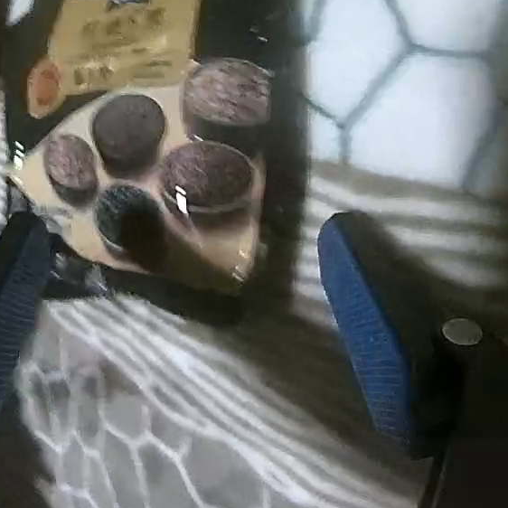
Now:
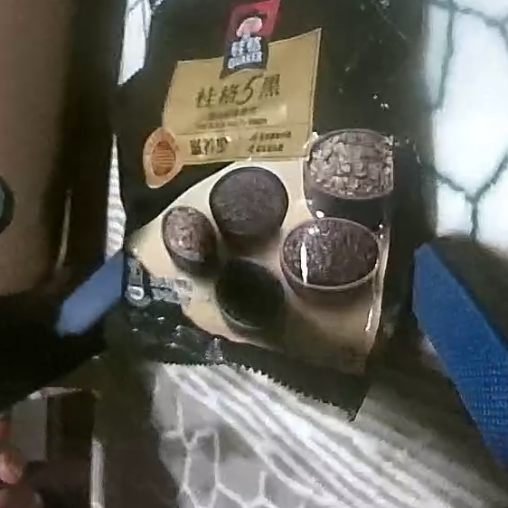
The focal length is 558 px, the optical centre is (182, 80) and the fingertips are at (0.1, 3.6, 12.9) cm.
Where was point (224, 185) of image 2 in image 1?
[105, 111]
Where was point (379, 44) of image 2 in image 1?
out of view
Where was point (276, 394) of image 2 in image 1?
[154, 324]
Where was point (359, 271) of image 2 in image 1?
[233, 193]
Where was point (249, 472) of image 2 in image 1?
[133, 409]
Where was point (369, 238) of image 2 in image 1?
[243, 161]
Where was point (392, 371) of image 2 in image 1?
[268, 296]
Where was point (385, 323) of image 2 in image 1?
[260, 246]
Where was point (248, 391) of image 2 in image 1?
[127, 324]
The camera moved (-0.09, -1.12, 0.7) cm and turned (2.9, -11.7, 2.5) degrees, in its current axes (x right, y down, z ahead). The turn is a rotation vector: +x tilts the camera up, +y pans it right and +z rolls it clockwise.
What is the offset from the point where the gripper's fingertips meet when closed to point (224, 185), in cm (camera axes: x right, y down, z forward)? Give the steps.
Match in image 1: (105, 111)
Lens distortion: small
Without the rotation = (105, 111) rotated by (-2.9, 11.7, -2.5) degrees = (221, 140)
Parallax in y = 140 - 185 = -45 px
Pixels from centre = 140 - 80 = 60 px
Depth = (focal length × move down - pixels from centre × move ahead) / parallax = (558 × (-1.12) - 60 × 0.7) / (-45) = (-624.96 - 42) / (-45) = -666.96 / (-45) = 14.8 cm
Right of the camera = (x - centre x) × depth / focal length = (224 - 182) × 14.8 / 558 = 1.1 cm
Down from the camera = (y - centre y) × depth / focal length = (185 - 80) × 14.8 / 558 = 2.8 cm
From the fingertips = (right, down, depth) - fingertips = (1.1, 2.8, 14.8) - (0.1, 3.6, 12.9) = (1.0, -0.8, 1.9) cm
Is that point where the fingertips would close? no
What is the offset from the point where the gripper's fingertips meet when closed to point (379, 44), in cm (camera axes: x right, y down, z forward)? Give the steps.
Match in image 1: out of view, so can't triangulate
Estimated depth ≈ 13.3 cm
Right of the camera ≈ 4.9 cm
Down from the camera ≈ -0.9 cm
From the fingertips = (right, down, depth) - fingertips = (4.9, -0.9, 13.3) - (0.1, 3.6, 12.9) = (4.8, -4.5, 0.4) cm
Is that point where the fingertips would close? no
